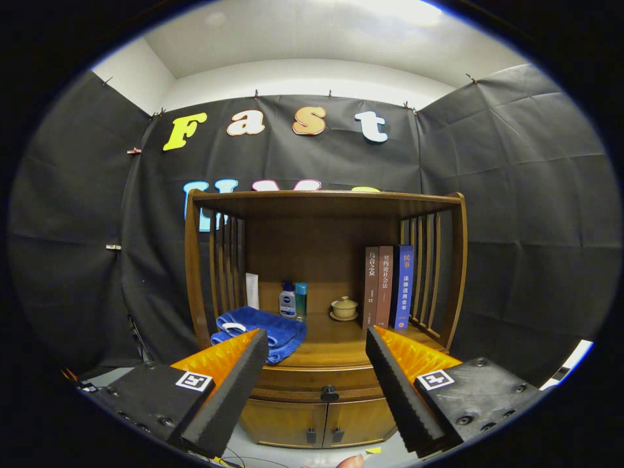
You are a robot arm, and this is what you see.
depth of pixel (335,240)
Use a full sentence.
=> By my estimate, pixel (335,240) is 698 mm from the camera.
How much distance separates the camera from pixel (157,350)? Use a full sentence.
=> Pixel (157,350) appears at a camera distance of 893 mm.
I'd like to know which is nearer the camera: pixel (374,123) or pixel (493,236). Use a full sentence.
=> Looking at pixel (374,123) and pixel (493,236), the camera sits closer to pixel (493,236).
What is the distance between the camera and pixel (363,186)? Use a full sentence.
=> Pixel (363,186) is at a depth of 1100 mm.
